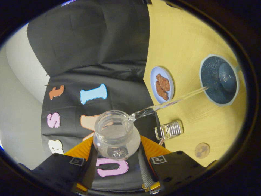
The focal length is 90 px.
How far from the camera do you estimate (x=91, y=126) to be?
617 millimetres

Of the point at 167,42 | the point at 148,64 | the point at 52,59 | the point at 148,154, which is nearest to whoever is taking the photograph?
the point at 148,154

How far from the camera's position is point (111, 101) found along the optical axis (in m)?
0.740

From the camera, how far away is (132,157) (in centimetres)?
50.8

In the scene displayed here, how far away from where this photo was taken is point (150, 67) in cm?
50.6

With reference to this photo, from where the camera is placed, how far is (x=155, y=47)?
0.353m

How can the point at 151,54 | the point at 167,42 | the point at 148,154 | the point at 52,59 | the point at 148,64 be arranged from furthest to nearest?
the point at 52,59, the point at 148,64, the point at 151,54, the point at 167,42, the point at 148,154

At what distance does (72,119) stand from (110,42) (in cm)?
93.3

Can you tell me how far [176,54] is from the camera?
24.6cm

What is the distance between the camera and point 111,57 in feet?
2.986

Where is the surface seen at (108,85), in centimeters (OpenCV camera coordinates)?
(-20.7, -13.9, 81.8)

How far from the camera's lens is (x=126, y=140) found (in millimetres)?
96

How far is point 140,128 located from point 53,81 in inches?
53.99

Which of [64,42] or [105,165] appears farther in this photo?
[64,42]

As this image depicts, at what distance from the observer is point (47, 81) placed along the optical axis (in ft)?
3.134

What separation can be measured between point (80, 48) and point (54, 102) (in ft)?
2.541

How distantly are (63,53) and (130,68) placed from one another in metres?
0.853

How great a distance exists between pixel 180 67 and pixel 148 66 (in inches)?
11.86

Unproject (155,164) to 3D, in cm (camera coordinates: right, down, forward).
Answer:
(2.6, 6.8, 5.7)

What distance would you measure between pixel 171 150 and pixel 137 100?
50.1cm

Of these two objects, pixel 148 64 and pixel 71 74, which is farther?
pixel 71 74

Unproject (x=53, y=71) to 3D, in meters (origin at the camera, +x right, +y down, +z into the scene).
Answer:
(-1.117, -0.477, 0.882)

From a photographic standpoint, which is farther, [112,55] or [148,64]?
[112,55]
